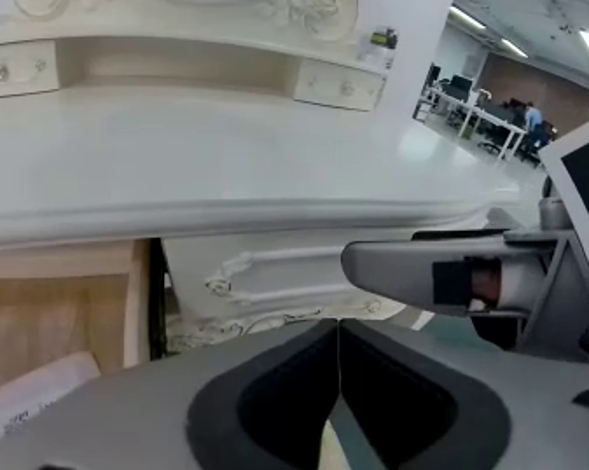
From the camera's viewpoint, the closer of pixel (158, 156) and pixel (137, 62) is pixel (158, 156).
Between pixel (343, 217) and pixel (296, 303), the one closer to the camera is pixel (343, 217).
The distance from the camera to pixel (229, 16) exceeds that to pixel (495, 280) by 28.8 cm.
